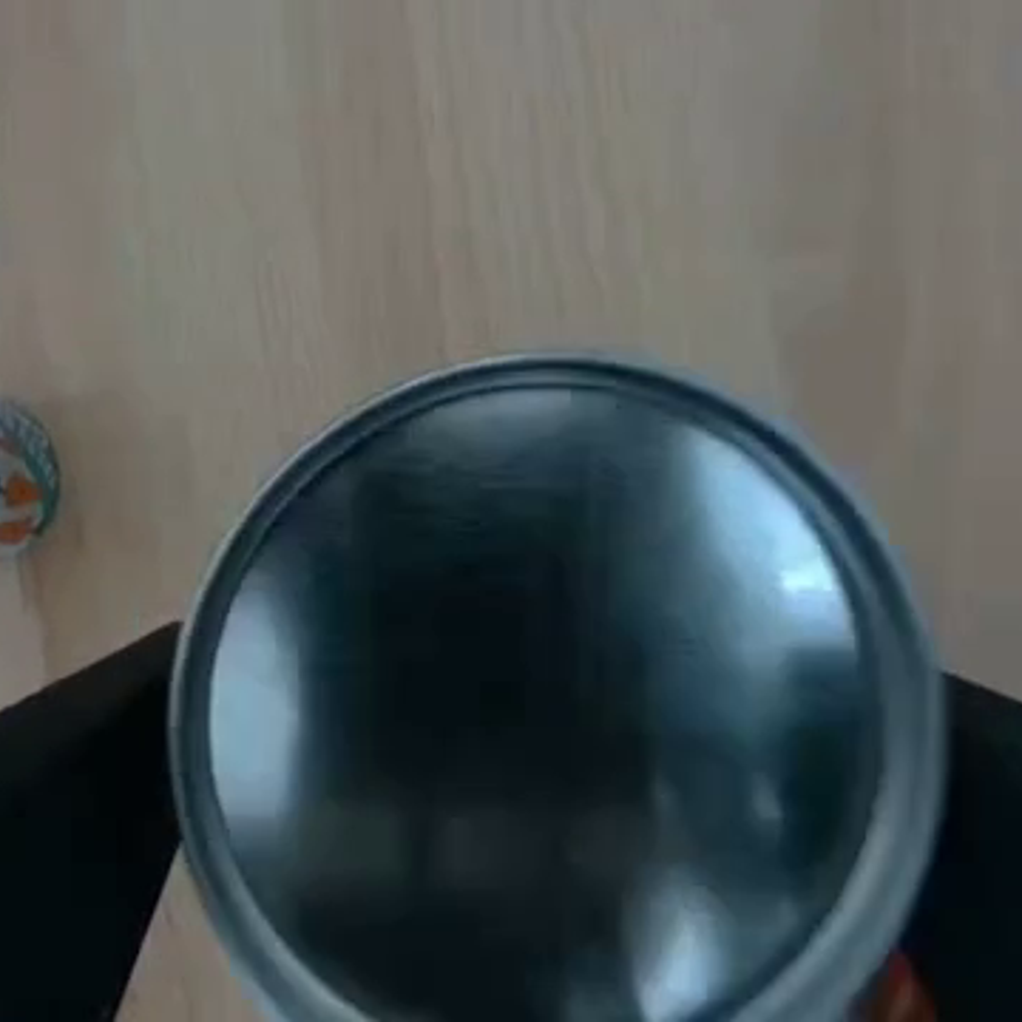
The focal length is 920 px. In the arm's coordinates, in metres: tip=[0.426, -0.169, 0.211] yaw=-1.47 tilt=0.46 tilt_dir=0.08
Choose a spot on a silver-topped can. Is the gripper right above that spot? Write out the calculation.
Silver-topped can: pixel (555, 691)
Where the gripper would land: (525, 679)
Offset right in the picture ≈ 0.001 m
Offset up in the picture ≈ 0.001 m
Picture right, in the arm's axes = (cos(yaw), sin(yaw)) = (cos(-1.47), sin(-1.47)) = (0.101, -0.995)
Picture up, in the arm's axes = (-sin(yaw), cos(yaw)) = (0.995, 0.101)
Move = offset right × picture right + offset up × picture up = 0.001 × (0.101, -0.995) + 0.001 × (0.995, 0.101) = (0.001, -0.001) m
New position = tip + move = (0.426, -0.169) + (0.001, -0.001) = (0.427, -0.170) m
Distance to move = √(0.001² + (-0.001)²) = 0.001 m
Lined up (within 0.02 m)? 0.001 < 0.02, so yes
